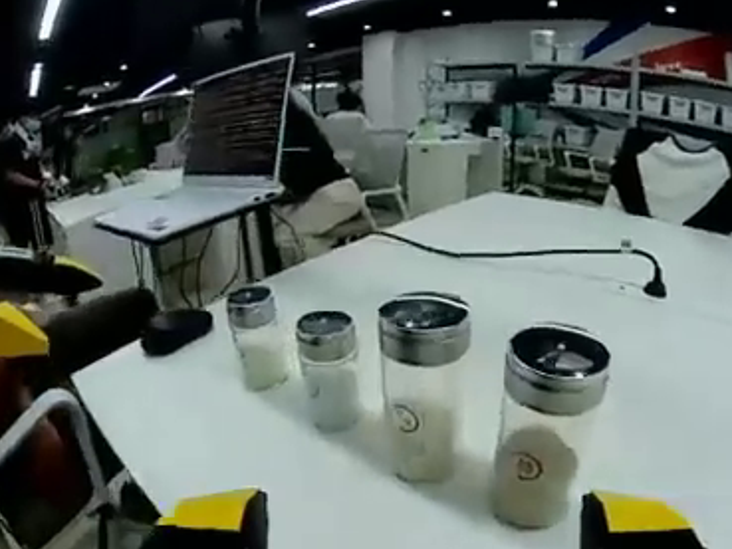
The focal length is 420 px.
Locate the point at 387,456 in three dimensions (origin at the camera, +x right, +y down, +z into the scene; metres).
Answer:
(0.014, 0.135, 0.290)

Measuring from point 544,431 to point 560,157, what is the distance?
4673 millimetres

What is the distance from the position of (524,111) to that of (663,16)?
8.306 ft

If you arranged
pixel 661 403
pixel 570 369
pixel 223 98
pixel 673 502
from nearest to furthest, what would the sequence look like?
pixel 570 369
pixel 673 502
pixel 661 403
pixel 223 98

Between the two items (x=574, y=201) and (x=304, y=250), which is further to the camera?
(x=574, y=201)

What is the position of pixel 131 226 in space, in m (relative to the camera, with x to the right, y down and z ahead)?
(-0.386, -0.084, 0.607)

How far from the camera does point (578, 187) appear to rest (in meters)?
4.032

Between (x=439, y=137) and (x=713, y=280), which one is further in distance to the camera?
(x=439, y=137)

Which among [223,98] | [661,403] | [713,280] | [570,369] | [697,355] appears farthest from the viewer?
[223,98]

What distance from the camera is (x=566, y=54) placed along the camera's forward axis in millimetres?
4215

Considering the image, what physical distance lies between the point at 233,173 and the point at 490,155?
3679 millimetres

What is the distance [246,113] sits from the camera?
735 mm

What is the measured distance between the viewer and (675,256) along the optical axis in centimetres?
66.3

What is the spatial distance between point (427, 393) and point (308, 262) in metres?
0.504

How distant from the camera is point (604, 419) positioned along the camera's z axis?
29.3 centimetres

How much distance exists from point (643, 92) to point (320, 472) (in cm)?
509.4

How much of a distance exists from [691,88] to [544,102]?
2030mm

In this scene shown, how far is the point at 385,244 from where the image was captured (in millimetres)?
777

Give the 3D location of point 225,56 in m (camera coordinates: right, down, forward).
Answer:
(-0.674, -1.006, 1.667)

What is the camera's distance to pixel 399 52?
222.11 inches

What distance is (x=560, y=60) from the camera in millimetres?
4249

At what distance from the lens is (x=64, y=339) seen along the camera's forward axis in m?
0.789

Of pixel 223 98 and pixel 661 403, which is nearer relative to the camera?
pixel 661 403
